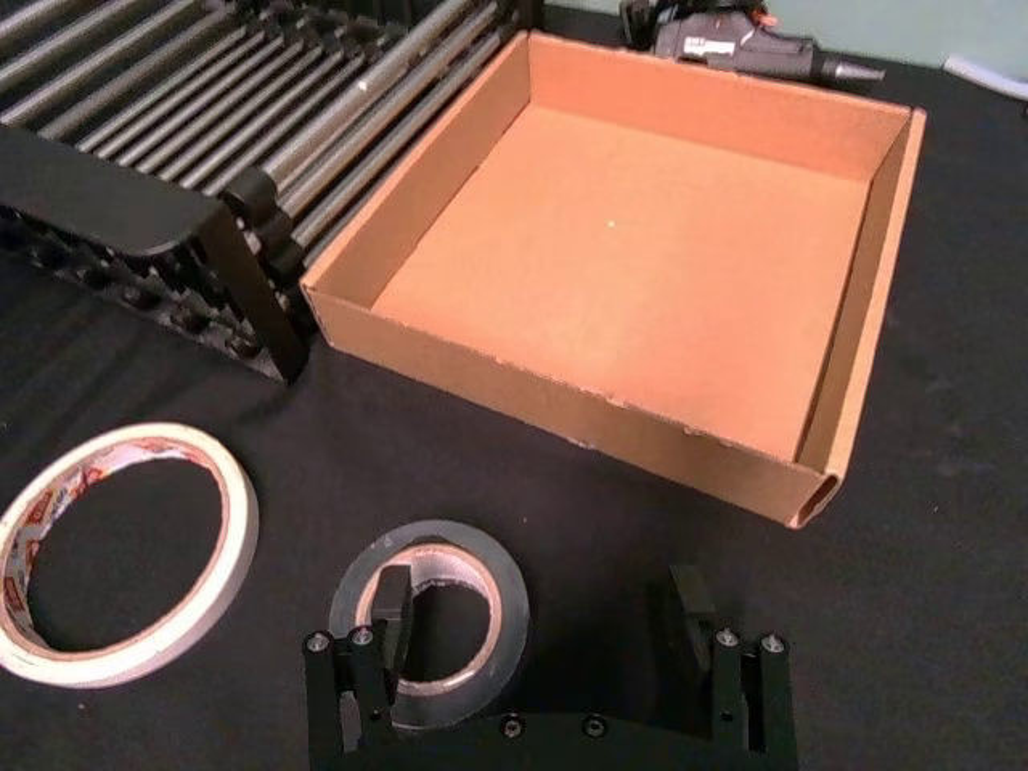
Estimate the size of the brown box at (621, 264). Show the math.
Actual size ≈ 20.2 cm
Edges: (365, 205), (879, 324)
Apparent size = √((879 - 365)² + (324 - 205)²) = 528 px
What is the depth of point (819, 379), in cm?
25.1
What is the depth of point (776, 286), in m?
0.279
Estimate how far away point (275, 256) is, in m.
0.237
